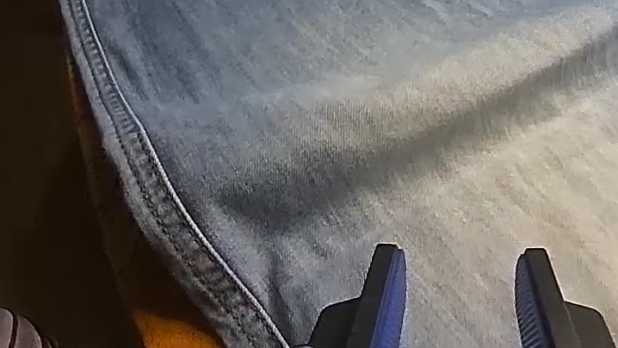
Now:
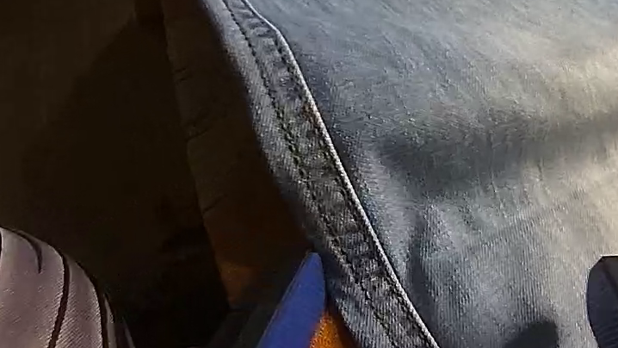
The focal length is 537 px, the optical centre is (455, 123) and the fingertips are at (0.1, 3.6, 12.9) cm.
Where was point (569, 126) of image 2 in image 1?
[386, 150]
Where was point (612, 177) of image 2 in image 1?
[454, 187]
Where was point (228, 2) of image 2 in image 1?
[106, 103]
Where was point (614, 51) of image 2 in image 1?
[431, 72]
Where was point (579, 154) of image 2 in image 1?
[416, 173]
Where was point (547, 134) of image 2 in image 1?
[366, 162]
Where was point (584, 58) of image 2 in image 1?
[396, 85]
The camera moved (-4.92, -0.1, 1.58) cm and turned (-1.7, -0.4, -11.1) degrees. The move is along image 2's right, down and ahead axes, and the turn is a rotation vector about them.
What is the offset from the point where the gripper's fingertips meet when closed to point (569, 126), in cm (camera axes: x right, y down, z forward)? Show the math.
Match in image 1: (386, 150)
Lens distortion: small
Without the rotation = (386, 150) rotated by (1.7, 0.4, 11.1) degrees = (387, 121)
Shift in x = 387 − 569 = -182 px
Pixels from centre = 387 − 455 = -68 px
Depth = (focal length × move right − pixels from centre × move ahead) ÷ shift = (537 × (-4.92) − (-68) × 1.58) ÷ (-182) = (-2642.04 − (-107.44)) ÷ (-182) = -2534.6 ÷ (-182) = 13.9 cm
Right of the camera = (x − centre x) × depth ÷ focal length = (569 − 455) × 13.9 ÷ 537 = 3.0 cm
Down from the camera = (y − centre y) × depth ÷ focal length = (126 − 123) × 13.9 ÷ 537 = 0.1 cm
From the fingertips = (right, down, depth) − fingertips = (3.0, 0.1, 13.9) − (0.1, 3.6, 12.9) = (2.9, -3.5, 1.0) cm
Would closing now pinch that exact spot? no
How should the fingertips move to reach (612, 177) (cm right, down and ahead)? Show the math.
Match in image 1: (454, 187)
Lens distortion: small
Without the rotation = (454, 187) rotated by (1.7, 0.4, 11.1) degrees = (447, 170)
Shift in x = 447 − 612 = -165 px
Pixels from centre = 447 − 455 = -8 px
Depth = (focal length × move right − pixels from centre × move ahead) ÷ shift = (537 × (-4.92) − (-8) × 1.58) ÷ (-165) = (-2642.04 − (-12.64)) ÷ (-165) = -2629.4 ÷ (-165) = 15.9 cm
Right of the camera ≈ 4.8 cm
Down from the camera ≈ 1.6 cm
From the fingertips = (right, down, depth) − fingertips = (4.8, 1.6, 15.9) − (0.1, 3.6, 12.9) = (4.7, -2.0, 3.0) cm
Would closing now pinch that exact spot? no
